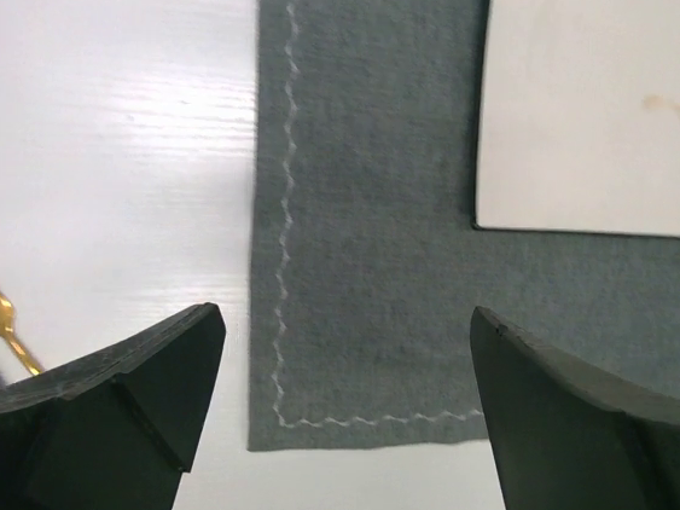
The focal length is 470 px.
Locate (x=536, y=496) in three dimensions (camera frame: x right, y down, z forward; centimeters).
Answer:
(3.9, 4.8, 9.1)

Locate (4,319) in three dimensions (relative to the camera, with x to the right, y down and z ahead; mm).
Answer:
(-198, 38, 283)

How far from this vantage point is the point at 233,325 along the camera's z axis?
302 millimetres

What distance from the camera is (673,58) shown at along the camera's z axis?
0.971 feet

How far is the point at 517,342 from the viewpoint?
0.11 m

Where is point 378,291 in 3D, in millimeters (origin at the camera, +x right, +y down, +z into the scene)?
(26, 24, 309)

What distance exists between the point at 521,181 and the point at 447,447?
7.70 inches

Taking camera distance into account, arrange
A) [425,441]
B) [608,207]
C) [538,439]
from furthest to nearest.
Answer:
[425,441] → [608,207] → [538,439]

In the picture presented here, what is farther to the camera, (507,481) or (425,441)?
(425,441)

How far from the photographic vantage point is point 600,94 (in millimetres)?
295

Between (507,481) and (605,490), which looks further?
(507,481)

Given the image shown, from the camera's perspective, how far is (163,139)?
276 millimetres

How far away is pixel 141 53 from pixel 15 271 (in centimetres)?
14.5

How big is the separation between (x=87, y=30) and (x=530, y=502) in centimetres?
29.7

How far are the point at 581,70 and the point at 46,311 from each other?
359 mm

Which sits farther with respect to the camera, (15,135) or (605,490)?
(15,135)

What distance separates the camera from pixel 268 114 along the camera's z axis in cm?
27.9

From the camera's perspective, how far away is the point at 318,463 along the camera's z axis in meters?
0.33

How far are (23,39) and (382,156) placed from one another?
0.20 metres

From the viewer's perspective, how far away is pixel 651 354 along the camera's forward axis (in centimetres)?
34.6

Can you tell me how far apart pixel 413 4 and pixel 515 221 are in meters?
0.14

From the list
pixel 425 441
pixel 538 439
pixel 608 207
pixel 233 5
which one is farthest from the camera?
pixel 425 441

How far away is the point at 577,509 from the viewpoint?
2.90 inches
